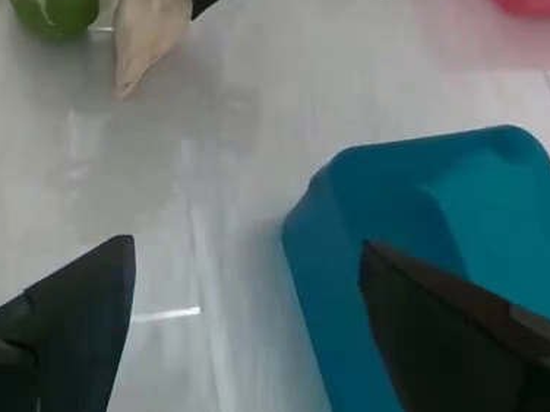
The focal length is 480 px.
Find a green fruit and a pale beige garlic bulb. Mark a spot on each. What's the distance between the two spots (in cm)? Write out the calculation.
Green fruit: at (56, 9), depth ≈ 22.7 cm
Pale beige garlic bulb: at (154, 6), depth ≈ 23.6 cm
Offset in the image plane ≈ 4.6 cm
Depth offset = 23.6 - 22.7 = 0.9 cm
Straight-line distance = sqrt(offset in the image plane^2 + depth offset^2) = sqrt(4.6^2 + 0.9^2) = 4.7 cm
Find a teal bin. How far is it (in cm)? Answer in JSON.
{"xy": [457, 196], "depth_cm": 27.1}
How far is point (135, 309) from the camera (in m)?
0.22
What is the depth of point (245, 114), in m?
0.28
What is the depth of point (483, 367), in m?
0.07
